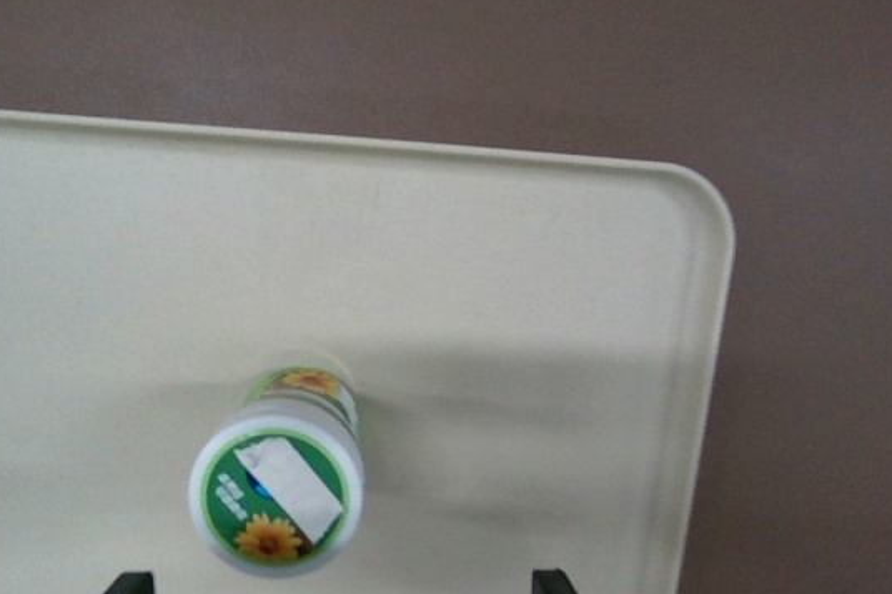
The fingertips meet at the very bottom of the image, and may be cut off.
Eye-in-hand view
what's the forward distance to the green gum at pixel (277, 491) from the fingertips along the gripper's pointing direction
4.4 centimetres ahead.

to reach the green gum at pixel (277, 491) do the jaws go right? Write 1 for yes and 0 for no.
0

